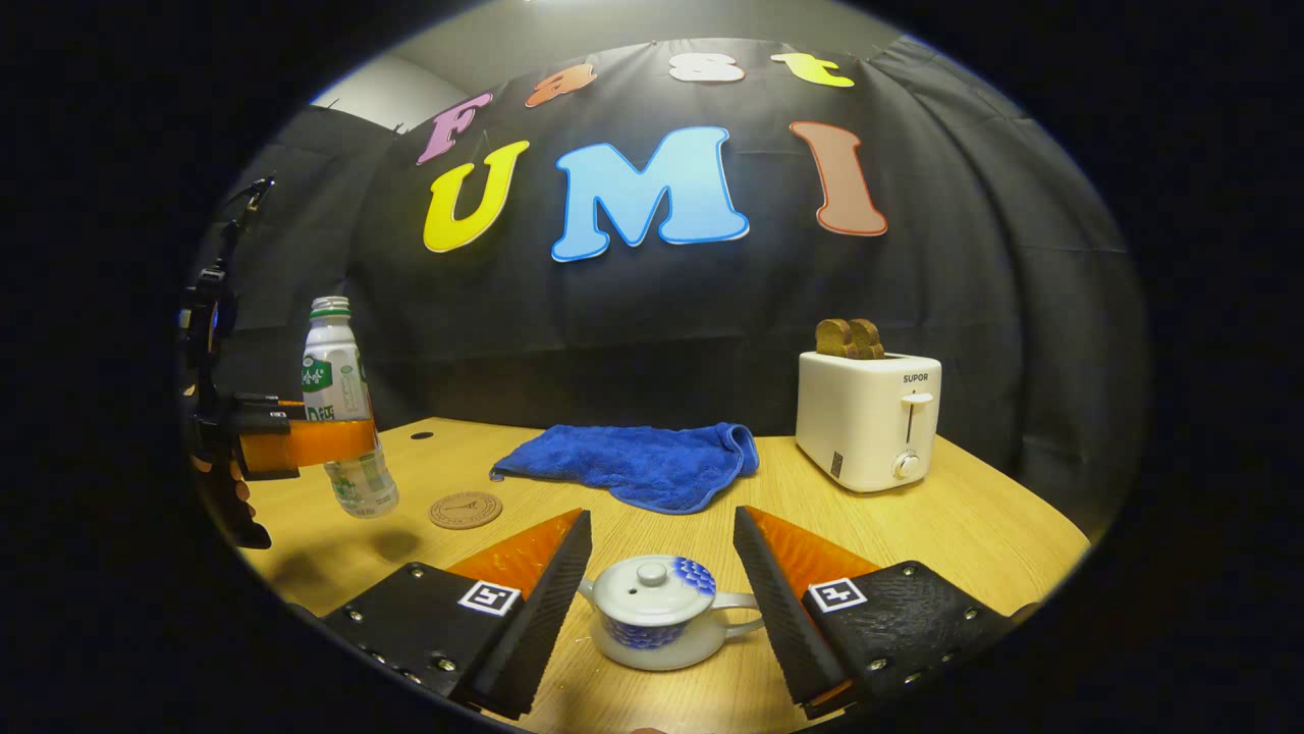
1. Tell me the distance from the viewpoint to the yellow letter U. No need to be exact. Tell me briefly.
I'd say 56 centimeters.
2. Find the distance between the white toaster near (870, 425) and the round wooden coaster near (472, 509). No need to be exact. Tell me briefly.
Estimated: 43 centimeters.
